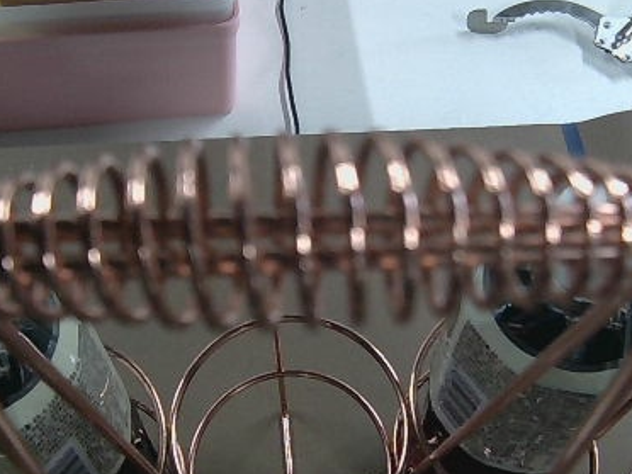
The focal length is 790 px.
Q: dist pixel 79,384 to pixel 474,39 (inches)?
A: 21.1 in
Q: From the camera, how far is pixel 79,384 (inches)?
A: 9.2 in
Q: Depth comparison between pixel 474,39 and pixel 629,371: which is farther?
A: Pixel 474,39
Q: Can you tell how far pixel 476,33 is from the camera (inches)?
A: 26.9 in
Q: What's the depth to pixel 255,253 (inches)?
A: 3.3 in
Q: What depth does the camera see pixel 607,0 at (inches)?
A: 27.9 in
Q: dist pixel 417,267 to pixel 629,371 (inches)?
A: 1.9 in
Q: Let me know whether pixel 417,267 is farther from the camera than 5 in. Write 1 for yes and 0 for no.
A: 0
